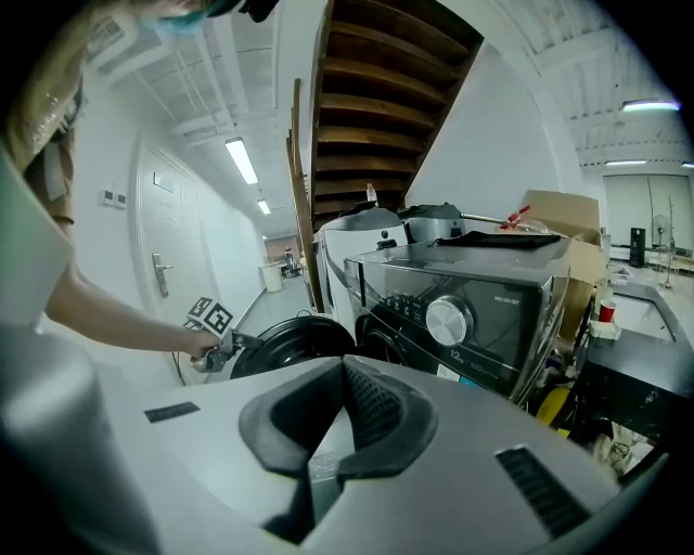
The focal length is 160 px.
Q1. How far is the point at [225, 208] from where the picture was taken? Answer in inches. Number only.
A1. 99.3

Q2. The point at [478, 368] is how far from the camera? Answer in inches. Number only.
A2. 6.0

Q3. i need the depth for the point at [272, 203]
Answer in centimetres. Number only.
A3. 398.4

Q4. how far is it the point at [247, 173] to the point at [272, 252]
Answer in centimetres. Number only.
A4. 253.6

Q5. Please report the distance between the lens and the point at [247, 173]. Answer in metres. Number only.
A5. 2.060

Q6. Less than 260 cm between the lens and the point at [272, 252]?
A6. No

